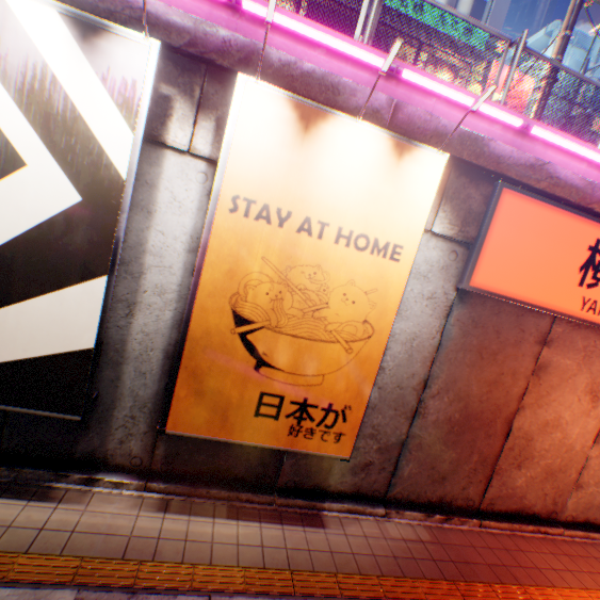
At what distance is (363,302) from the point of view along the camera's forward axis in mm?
4556

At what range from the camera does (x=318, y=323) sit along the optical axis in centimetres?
449

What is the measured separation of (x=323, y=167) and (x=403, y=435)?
4.53m

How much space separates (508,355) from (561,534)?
418 cm

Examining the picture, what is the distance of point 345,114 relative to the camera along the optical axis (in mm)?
4591

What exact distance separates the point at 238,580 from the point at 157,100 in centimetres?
595

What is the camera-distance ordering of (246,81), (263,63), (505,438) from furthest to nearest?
(505,438)
(263,63)
(246,81)

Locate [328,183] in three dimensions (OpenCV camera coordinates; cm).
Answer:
(35, -141, 421)

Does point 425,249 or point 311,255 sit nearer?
point 311,255

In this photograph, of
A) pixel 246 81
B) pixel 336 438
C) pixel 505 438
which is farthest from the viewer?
pixel 505 438

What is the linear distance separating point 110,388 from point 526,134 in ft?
24.7

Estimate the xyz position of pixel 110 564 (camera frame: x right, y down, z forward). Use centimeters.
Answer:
(-219, 305, 380)

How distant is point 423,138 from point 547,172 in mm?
2095

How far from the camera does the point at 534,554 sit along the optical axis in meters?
5.98

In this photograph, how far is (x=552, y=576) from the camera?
5.58 metres

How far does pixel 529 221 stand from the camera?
5.40 metres

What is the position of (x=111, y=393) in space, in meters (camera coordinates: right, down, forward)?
(-2.70, 1.34, 4.80)

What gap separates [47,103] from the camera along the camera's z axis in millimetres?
3547

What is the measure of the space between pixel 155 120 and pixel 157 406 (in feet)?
12.7

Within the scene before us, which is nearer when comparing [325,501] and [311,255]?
[311,255]

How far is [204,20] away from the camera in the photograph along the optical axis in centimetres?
410

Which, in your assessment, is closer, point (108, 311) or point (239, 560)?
point (108, 311)

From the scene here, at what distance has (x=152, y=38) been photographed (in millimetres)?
4042
